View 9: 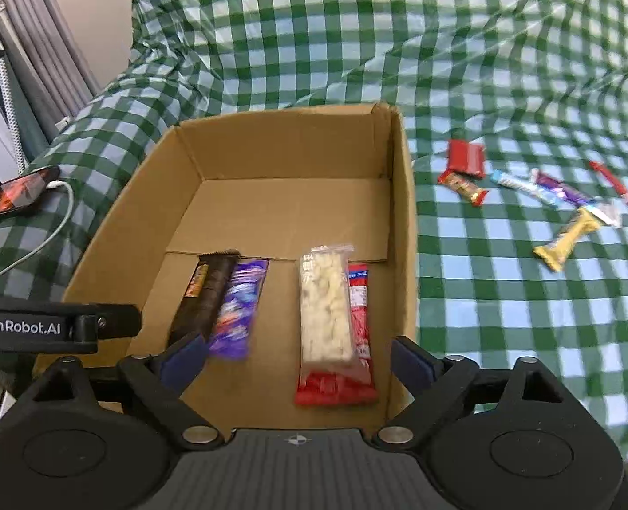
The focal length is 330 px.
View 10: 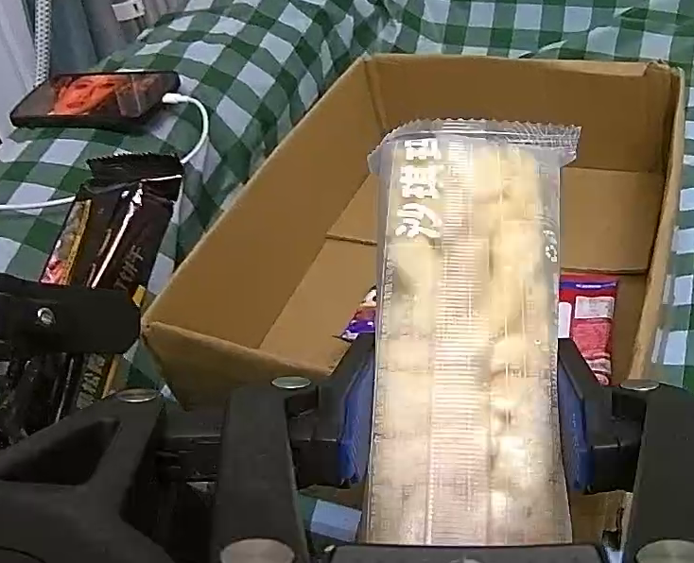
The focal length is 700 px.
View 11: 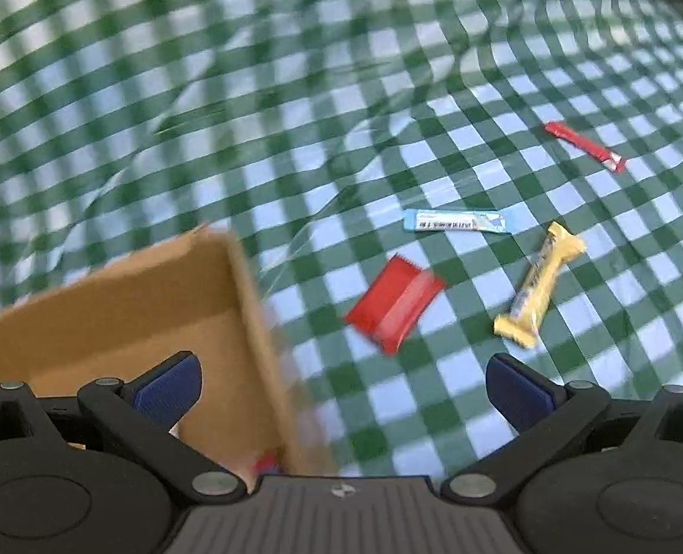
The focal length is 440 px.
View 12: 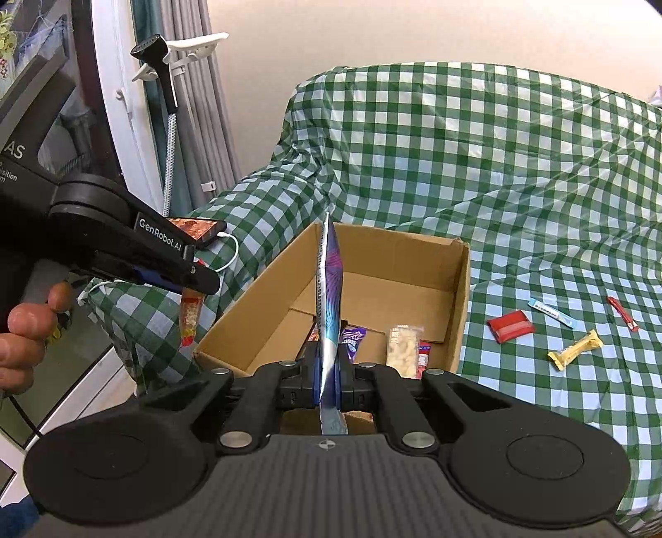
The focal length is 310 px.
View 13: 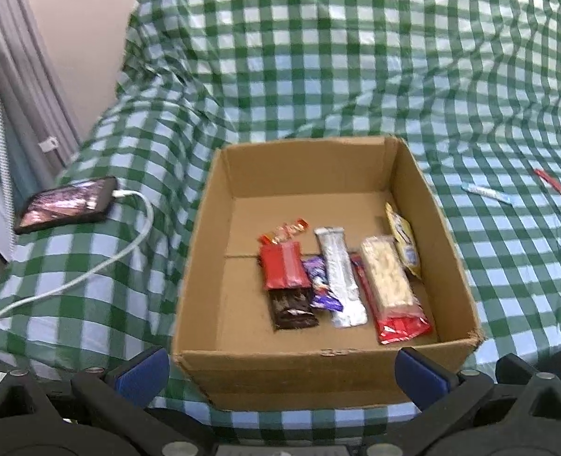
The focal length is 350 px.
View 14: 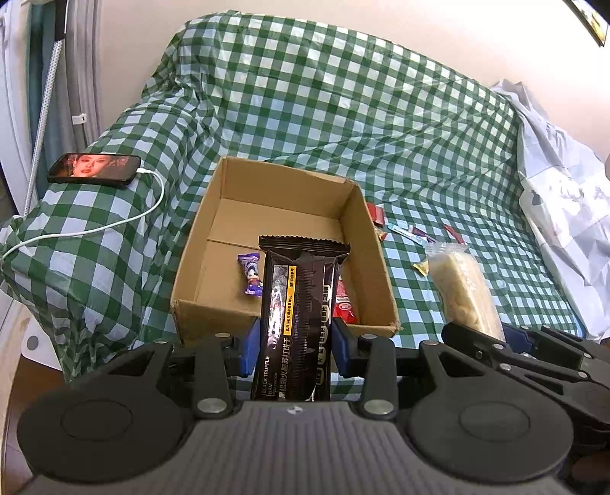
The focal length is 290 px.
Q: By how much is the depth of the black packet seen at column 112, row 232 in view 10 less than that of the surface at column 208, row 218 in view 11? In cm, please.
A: 23.3 cm
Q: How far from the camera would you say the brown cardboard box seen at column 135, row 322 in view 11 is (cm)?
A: roughly 33.3 cm
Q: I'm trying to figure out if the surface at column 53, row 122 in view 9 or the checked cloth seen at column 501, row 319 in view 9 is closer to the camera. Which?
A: the checked cloth seen at column 501, row 319 in view 9
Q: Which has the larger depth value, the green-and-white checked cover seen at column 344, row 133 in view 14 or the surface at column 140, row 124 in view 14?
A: the green-and-white checked cover seen at column 344, row 133 in view 14
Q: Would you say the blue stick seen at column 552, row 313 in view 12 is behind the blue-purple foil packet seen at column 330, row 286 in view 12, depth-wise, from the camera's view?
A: yes
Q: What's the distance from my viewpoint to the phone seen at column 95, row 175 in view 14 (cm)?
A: roughly 32.8 cm
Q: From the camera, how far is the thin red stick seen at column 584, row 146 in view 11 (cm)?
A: roughly 41.4 cm
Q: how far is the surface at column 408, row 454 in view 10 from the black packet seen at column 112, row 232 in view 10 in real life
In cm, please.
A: roughly 13.2 cm
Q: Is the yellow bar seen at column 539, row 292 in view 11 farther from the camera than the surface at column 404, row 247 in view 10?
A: yes
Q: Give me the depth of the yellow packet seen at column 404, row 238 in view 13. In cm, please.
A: roughly 43.4 cm
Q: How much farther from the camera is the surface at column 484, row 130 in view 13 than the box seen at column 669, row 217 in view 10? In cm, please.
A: 29.0 cm
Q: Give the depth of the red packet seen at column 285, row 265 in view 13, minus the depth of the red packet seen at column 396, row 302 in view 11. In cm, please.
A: 5.6 cm
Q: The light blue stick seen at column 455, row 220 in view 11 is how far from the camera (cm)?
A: roughly 40.0 cm
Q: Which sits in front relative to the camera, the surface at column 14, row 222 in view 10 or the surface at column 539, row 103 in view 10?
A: the surface at column 14, row 222 in view 10
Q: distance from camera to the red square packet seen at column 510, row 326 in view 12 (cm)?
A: roughly 44.7 cm
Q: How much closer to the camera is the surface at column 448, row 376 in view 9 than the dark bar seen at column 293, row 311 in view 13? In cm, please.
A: 30.3 cm
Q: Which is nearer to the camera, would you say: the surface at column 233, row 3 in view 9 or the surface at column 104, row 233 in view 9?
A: the surface at column 104, row 233 in view 9
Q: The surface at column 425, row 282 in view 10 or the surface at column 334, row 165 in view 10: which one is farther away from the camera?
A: the surface at column 334, row 165 in view 10
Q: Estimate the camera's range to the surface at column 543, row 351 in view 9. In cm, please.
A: roughly 25.0 cm
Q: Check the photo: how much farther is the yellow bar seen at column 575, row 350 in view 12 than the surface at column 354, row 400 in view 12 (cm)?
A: roughly 26.6 cm
